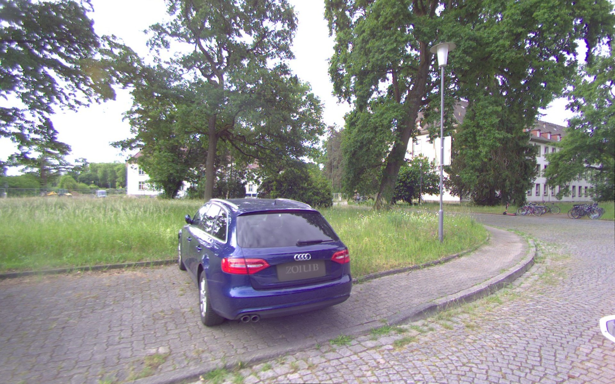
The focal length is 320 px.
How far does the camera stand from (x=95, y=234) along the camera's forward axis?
7370mm

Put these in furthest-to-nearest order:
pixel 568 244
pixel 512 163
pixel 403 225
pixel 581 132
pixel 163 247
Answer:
1. pixel 581 132
2. pixel 512 163
3. pixel 568 244
4. pixel 403 225
5. pixel 163 247

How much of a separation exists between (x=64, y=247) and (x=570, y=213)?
3128 cm

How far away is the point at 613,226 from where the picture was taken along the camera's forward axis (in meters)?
15.6

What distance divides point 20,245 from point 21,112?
74.5ft

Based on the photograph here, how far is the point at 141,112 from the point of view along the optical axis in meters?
17.4

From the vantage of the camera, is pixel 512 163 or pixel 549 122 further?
pixel 549 122

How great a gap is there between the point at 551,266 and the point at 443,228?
2.67m

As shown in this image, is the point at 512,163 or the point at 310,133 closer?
the point at 512,163

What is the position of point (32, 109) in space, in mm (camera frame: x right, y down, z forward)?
(-19789, -5806, 22528)

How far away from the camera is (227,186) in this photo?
146 feet

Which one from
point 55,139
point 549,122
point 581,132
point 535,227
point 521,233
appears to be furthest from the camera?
point 549,122

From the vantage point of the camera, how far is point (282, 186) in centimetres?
2709

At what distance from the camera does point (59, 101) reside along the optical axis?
2485 cm

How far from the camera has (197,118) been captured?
1534cm

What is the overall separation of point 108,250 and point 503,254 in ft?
30.9

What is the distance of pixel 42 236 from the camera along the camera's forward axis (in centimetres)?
649

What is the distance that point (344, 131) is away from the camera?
26.4 metres

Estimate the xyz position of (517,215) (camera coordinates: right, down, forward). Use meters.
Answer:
(15.52, 1.51, 23.61)

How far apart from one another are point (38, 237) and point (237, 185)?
37.0m

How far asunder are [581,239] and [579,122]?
1553 inches

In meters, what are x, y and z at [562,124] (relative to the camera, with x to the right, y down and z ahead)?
(32.10, -8.55, 40.02)

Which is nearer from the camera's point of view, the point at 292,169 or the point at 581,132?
the point at 292,169
